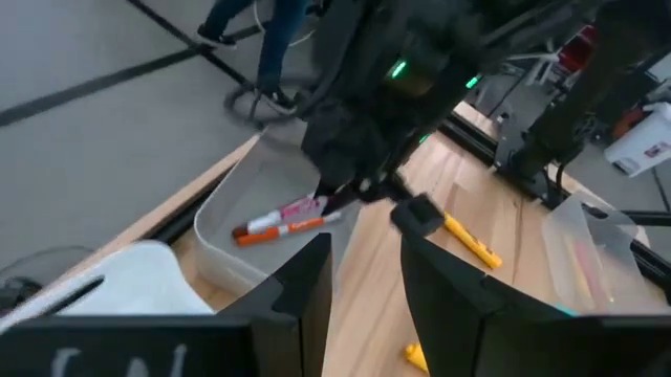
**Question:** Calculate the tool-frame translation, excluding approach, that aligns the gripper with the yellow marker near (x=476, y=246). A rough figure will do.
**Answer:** It's 0.19 meters to the right and 0.19 meters down in the gripper's frame.

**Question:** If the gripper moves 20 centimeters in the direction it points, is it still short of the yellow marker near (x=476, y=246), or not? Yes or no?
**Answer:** yes

